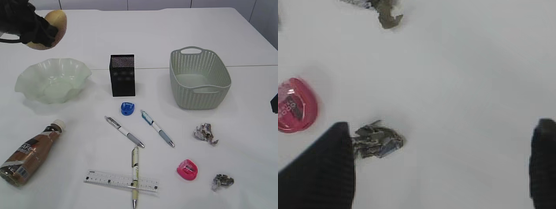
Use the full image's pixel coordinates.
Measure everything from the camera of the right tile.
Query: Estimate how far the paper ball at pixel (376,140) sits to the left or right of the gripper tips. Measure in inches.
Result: Left 1.8 in
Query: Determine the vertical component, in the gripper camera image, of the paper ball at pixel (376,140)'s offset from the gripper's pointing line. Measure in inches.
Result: Down 4.5 in
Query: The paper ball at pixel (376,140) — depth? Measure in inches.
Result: 11.8 in
